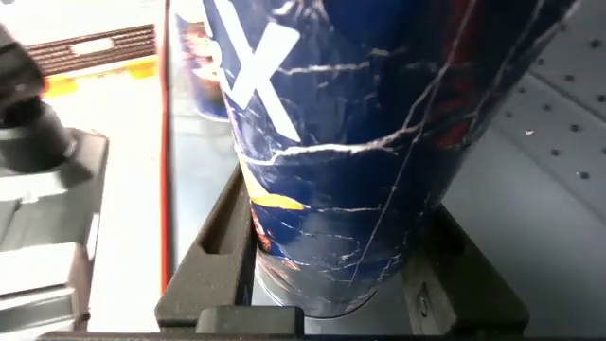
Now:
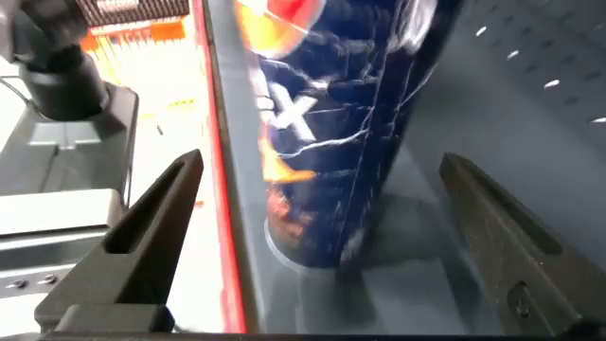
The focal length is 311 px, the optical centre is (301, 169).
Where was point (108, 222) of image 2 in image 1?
[69, 279]
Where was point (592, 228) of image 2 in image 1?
[557, 275]
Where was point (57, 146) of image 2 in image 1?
[18, 200]
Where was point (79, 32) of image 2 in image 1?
[37, 85]
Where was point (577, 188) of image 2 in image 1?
[541, 229]
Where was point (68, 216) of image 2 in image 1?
[25, 277]
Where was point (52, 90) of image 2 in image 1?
[11, 144]
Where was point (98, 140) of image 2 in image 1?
[62, 190]
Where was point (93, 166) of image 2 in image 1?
[56, 218]
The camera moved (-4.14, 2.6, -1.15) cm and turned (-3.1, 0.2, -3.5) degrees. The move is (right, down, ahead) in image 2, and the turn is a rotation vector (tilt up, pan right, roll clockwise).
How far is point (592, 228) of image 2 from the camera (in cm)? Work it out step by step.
In image 1: (557, 275)
Lens distortion: small
Corrected for the turn = (557, 275) rotated by (3.1, -0.2, 3.5) degrees = (544, 271)
Shift in x = 544 − 592 = -48 px
Pixels from centre = 544 − 301 = 243 px
Depth = (focal length × move right − pixels from centre × move ahead) ÷ shift = (311 × (-4.14) − 243 × (-1.15)) ÷ (-48) = (-1287.54 − (-279.45)) ÷ (-48) = -1008.09 ÷ (-48) = 21.0 cm
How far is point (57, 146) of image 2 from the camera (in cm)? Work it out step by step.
In image 1: (18, 200)
Lens distortion: small
Corrected for the turn = (18, 200) rotated by (3.1, -0.2, 3.5) degrees = (16, 166)
Shift in x = 16 − 57 = -41 px
Pixels from centre = 16 − 301 = -285 px
Depth = (focal length × move right − pixels from centre × move ahead) ÷ shift = (311 × (-4.14) − (-285) × (-1.15)) ÷ (-41) = (-1287.54 − 327.75) ÷ (-41) = -1615.29 ÷ (-41) = 39.4 cm
